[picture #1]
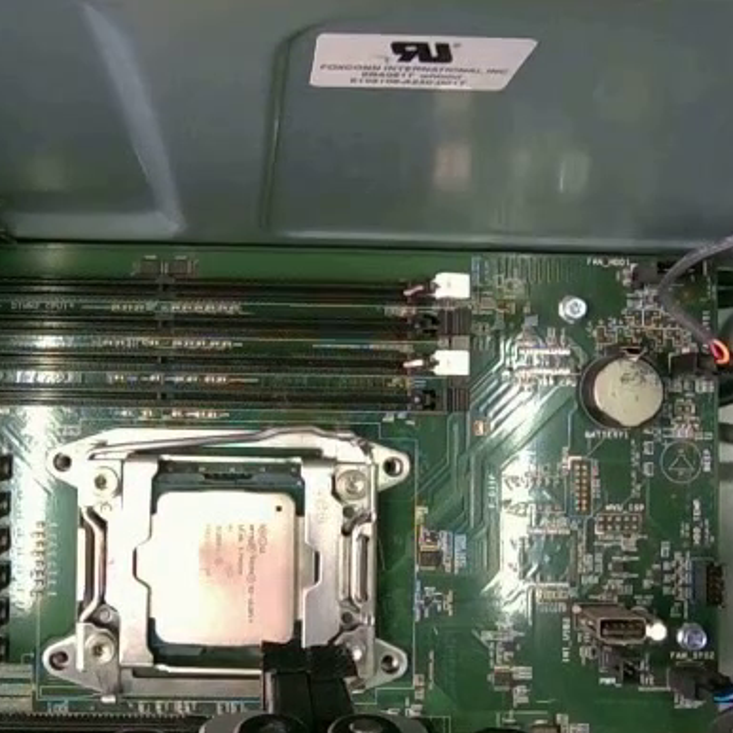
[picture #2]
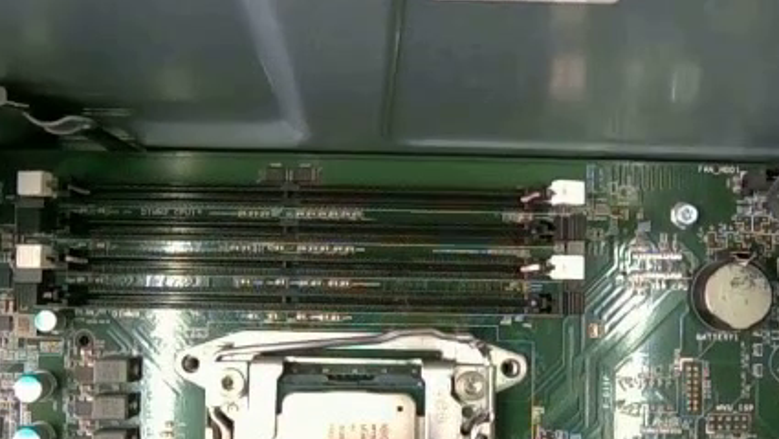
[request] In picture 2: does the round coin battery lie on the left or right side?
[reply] right
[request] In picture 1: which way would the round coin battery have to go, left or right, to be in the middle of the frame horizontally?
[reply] left
